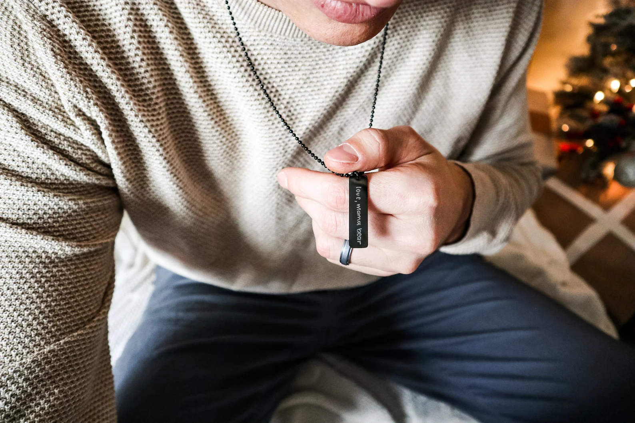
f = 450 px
To grasp the black rectangular pendant, what opening width is needed?
0.5 in.
Give me a length estimate for the black rectangular pendant.
A. 3.7 in B. 1.7 in
B. 1.7 in
Need depth of the black rectangular pendant from the camera.
A. 6.4 in B. 11.0 in
B. 11.0 in
